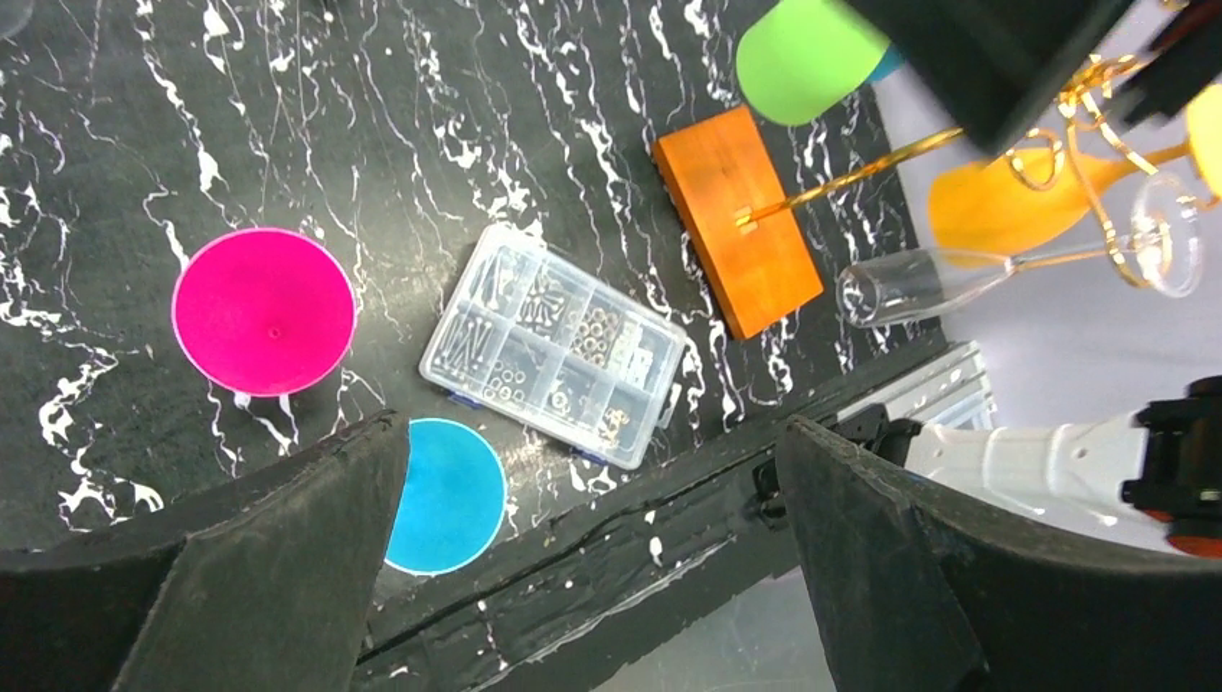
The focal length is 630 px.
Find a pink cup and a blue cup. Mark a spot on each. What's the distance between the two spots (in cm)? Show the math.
Pink cup: at (265, 302), depth ≈ 37.8 cm
Blue cup: at (451, 503), depth ≈ 37.1 cm
Gap in the image plane ≈ 16.7 cm
Depth gap = 37.8 − 37.1 = 0.7 cm
Total distance = √(gap in the image plane² + depth gap²) = √(16.7² + 0.7²) = 16.7 cm
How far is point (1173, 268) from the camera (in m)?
0.338
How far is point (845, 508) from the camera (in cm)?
10.9
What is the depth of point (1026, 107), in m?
0.158
